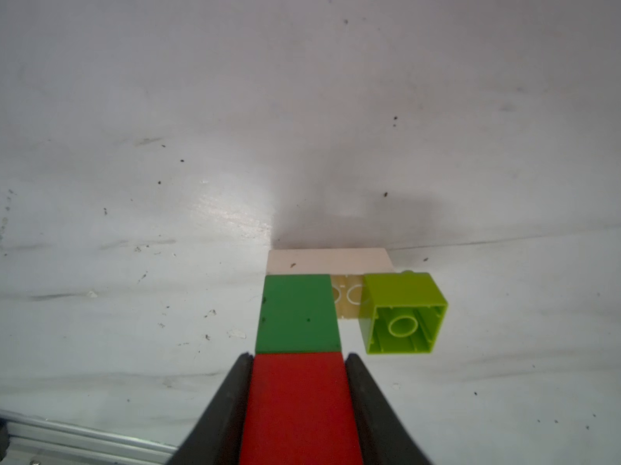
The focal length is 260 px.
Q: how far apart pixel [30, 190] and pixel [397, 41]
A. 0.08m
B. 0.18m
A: B.
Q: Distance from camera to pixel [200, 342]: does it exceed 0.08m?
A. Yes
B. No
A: A.
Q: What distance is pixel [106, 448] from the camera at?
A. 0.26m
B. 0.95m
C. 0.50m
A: A.
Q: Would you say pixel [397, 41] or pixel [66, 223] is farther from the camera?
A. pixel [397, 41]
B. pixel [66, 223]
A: B.
